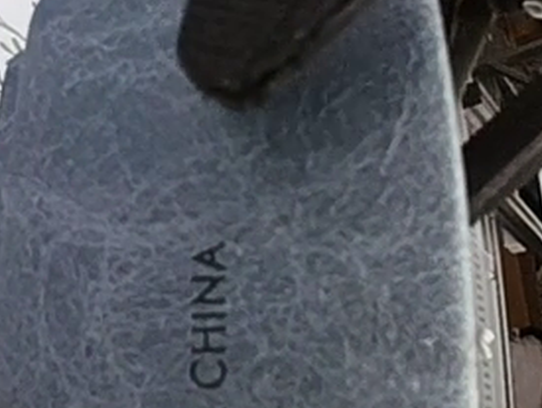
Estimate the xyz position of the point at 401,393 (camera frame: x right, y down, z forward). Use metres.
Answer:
(0.016, 0.023, 0.078)

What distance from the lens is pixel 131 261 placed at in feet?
0.284

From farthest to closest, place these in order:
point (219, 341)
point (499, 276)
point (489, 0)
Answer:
point (499, 276)
point (489, 0)
point (219, 341)

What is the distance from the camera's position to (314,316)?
3.22 inches

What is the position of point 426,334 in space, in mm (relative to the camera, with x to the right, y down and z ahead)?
(19, 16, 80)

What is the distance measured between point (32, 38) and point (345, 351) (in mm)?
66

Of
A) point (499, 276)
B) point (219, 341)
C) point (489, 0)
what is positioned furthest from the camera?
point (499, 276)

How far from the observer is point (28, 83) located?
96 millimetres

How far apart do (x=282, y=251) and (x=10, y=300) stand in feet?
0.125

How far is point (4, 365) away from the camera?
0.281ft

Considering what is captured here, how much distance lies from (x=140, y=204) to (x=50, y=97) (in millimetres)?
23

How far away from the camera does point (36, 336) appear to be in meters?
0.086

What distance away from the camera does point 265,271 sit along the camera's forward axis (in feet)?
0.276

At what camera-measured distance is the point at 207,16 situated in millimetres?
78

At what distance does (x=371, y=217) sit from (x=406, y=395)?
2.3cm

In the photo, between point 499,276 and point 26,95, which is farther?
point 499,276

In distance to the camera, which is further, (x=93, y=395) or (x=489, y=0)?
(x=489, y=0)

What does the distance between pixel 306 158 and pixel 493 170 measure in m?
0.035

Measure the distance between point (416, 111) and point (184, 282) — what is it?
38 mm

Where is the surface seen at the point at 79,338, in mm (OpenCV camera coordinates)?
(-25, 18, 85)

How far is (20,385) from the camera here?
8.4 cm

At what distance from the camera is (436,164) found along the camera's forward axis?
0.085m

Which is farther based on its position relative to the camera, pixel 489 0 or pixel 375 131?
pixel 489 0
